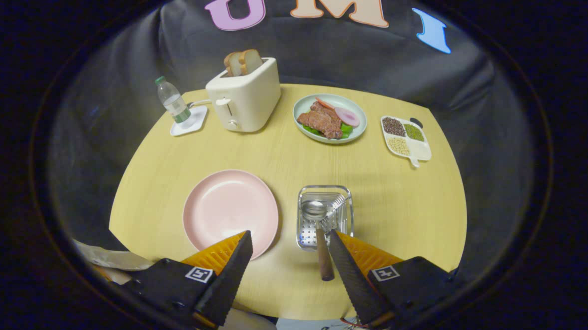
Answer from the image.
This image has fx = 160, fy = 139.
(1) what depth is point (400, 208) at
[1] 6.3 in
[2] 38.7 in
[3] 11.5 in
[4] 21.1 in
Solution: 3
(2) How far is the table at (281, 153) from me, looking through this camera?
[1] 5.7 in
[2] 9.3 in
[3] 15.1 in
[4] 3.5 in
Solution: 3
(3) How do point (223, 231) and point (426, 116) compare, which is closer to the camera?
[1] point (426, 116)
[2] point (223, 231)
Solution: 2
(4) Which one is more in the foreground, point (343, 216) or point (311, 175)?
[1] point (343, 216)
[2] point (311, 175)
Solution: 1
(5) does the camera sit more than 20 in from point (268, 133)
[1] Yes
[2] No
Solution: 2
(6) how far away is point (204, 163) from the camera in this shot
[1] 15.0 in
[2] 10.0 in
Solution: 1
